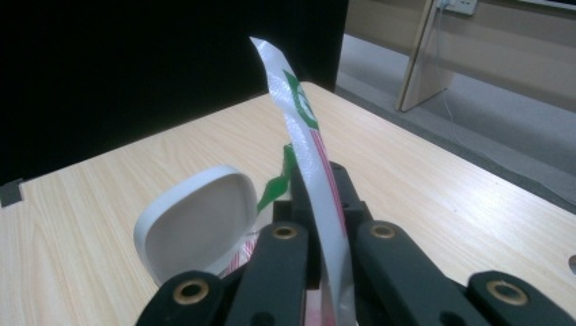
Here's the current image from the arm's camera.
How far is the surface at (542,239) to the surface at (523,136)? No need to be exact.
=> ~162 centimeters
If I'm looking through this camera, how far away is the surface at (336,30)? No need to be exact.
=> ~117 centimeters
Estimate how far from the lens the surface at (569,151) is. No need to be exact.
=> ~151 centimeters
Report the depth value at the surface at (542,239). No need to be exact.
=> ~35 centimeters
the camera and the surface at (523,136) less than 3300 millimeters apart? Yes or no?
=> yes
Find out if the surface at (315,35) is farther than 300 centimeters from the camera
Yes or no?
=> no
